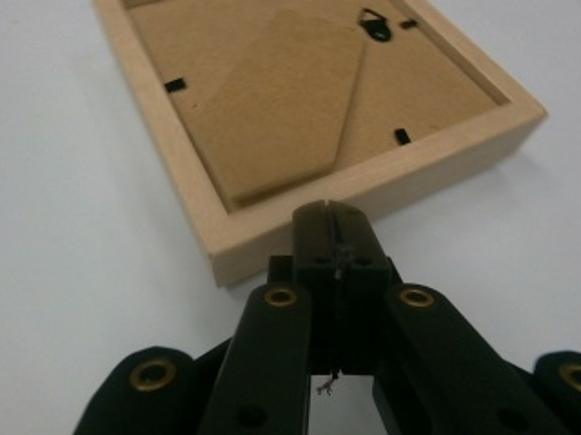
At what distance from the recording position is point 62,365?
0.360 ft

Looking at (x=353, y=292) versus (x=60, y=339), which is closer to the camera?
(x=353, y=292)

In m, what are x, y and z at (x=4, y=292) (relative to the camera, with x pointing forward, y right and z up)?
(0.118, -0.087, -0.023)

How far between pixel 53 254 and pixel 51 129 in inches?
2.14

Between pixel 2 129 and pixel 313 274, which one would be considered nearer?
pixel 313 274

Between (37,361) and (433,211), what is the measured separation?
136 millimetres

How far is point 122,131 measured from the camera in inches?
6.01

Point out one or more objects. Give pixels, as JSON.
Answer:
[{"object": "black hanger", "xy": [373, 22]}, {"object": "fold-out stand panel", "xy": [287, 100]}]

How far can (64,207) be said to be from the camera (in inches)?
5.28

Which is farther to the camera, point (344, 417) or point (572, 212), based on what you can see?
point (572, 212)

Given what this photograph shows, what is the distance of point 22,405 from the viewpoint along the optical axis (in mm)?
104

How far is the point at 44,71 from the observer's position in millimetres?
165

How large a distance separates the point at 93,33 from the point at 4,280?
0.120 m

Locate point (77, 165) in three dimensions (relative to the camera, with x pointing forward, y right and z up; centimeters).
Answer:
(14.3, -7.8, 1.9)

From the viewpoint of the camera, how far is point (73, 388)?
0.352 feet

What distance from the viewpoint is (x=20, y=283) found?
4.73 inches

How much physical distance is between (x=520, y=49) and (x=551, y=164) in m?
0.073

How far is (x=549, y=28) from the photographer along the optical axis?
21.1cm
